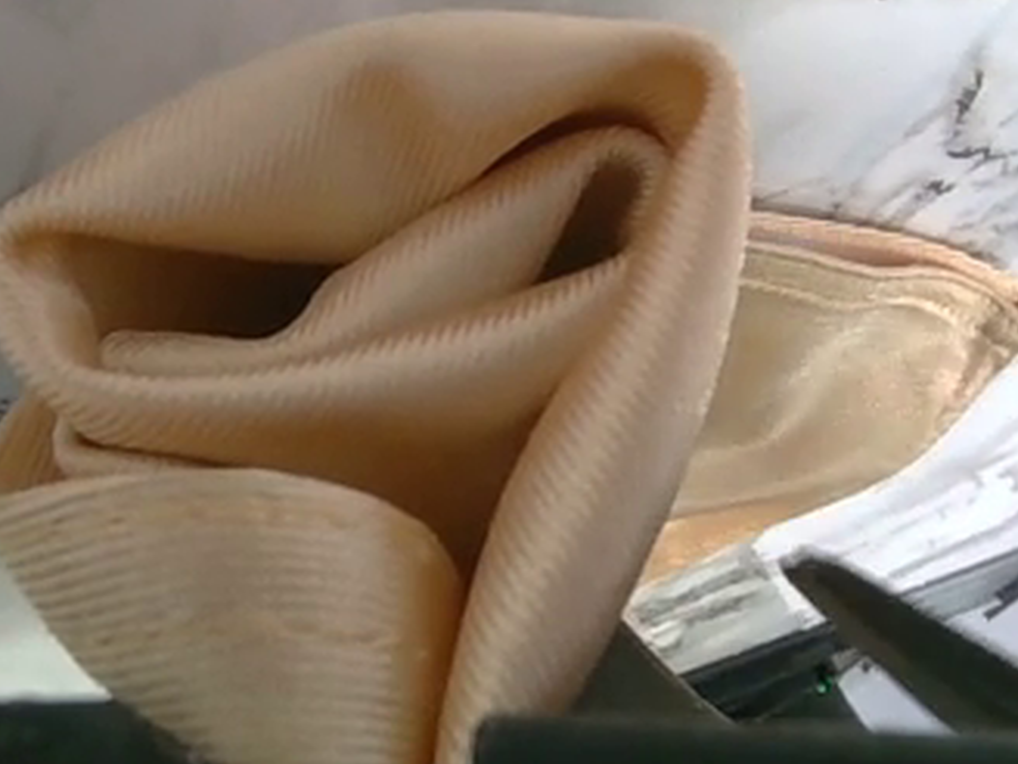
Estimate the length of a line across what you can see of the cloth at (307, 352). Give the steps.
Actual span: about 4.6 cm
Edges: (78, 161), (619, 613)
Span in the image = sqrt((619 - 78)^2 + (613 - 161)^2) = 705 px
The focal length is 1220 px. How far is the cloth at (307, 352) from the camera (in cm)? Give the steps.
Distance = focal length * actual span / span in the image = 1220 * 4.6 / 705 = 8.0 cm
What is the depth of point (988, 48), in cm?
13.8
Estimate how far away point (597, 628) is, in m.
0.079
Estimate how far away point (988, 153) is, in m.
0.163
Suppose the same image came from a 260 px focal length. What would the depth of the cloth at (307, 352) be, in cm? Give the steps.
Distance = focal length * actual span / span in the image = 260 * 4.6 / 705 = 1.7 cm
